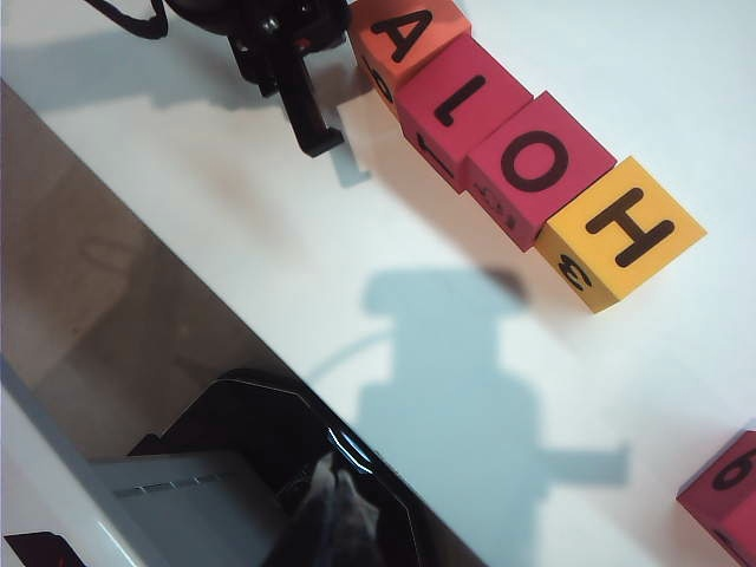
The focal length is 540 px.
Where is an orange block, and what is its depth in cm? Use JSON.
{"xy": [397, 36], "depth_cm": 27.8}
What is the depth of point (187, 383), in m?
1.094
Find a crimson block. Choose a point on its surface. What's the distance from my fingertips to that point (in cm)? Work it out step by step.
Where the fingertips would meet: pixel (334, 491), depth ≈ 9.6 cm
Crimson block: pixel (541, 158), depth ≈ 25.6 cm
Forward = object depth - fingertip depth = 25.6 - 9.6 = 16.0 cm
Right of the fingertips ≈ 8.4 cm
Down from the fingertips ≈ -9.6 cm
Total distance = √(forward² + right² + down²) = √(16.0² + 8.4² + (-9.6)²) = 20.5 cm
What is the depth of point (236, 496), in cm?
76.7
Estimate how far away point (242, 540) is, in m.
0.665
